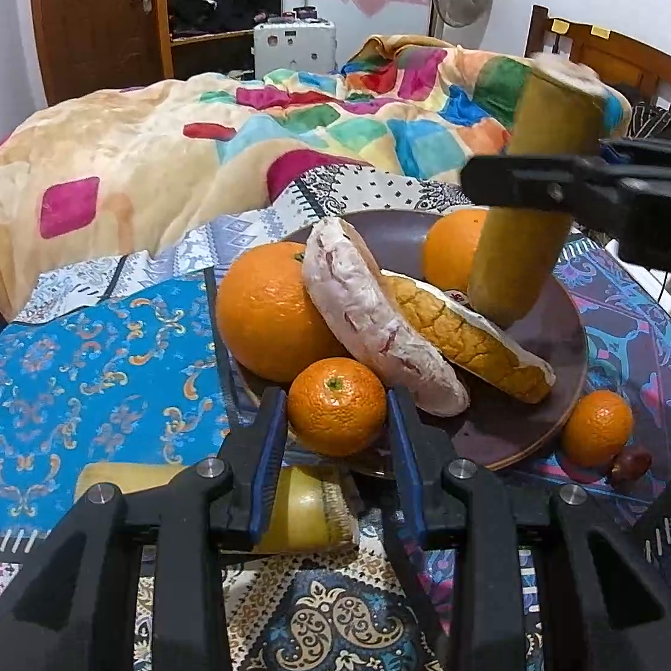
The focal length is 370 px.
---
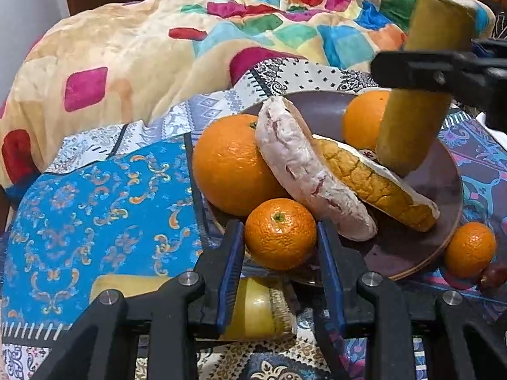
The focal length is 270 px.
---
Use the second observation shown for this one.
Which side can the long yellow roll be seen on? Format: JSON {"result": "right"}
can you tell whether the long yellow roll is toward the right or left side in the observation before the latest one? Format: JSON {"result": "right"}
